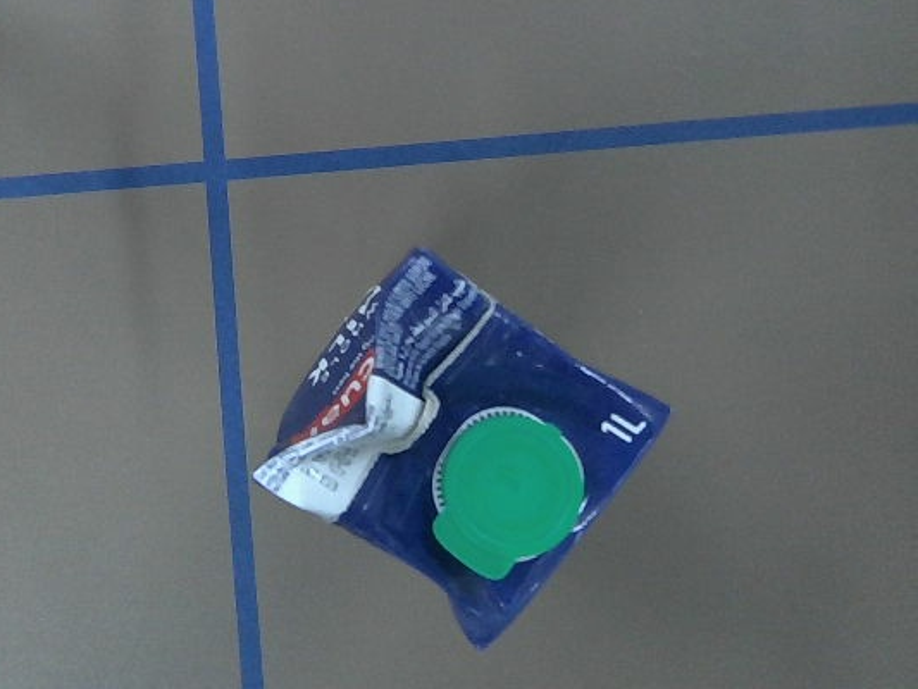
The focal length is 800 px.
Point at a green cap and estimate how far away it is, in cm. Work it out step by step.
Location: (514, 477)
Edge pixels: (434, 533), (572, 449)
Size in pixels = √((572 - 434)² + (533 - 449)²) = 162 px
True size ≈ 3.5 cm
Distance from the camera = focal length × true size / size in pixels = 800 × 3.5 / 162 = 17.3 cm
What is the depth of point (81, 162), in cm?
38.0
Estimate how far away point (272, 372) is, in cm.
37.5
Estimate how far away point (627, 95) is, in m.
0.376
